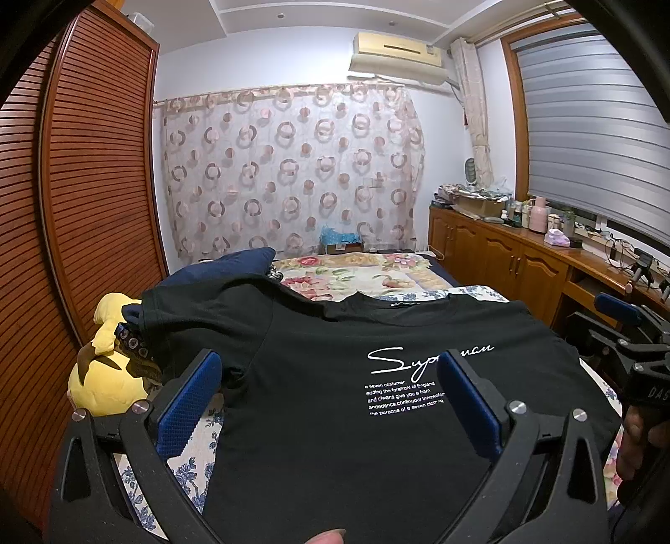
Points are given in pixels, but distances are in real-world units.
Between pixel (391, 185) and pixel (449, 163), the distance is 0.66 meters.
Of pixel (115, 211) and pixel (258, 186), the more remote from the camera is pixel (258, 186).
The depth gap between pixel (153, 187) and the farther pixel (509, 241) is 0.23 meters.
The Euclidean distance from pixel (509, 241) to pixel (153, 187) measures 2.04 meters.
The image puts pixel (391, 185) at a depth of 2.07 meters.
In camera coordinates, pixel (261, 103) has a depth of 1.70 meters.
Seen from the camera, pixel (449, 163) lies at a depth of 2.06 meters.
